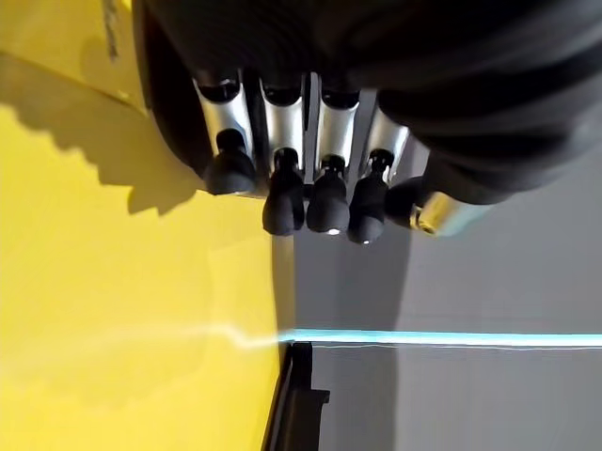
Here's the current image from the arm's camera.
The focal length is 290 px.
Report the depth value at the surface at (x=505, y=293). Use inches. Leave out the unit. 28.1
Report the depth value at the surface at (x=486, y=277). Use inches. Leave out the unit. 28.0
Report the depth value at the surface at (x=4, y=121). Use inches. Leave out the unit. 2.6
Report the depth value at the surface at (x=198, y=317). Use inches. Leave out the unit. 6.4
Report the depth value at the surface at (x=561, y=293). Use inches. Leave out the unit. 27.9
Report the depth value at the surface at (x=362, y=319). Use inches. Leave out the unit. 28.8
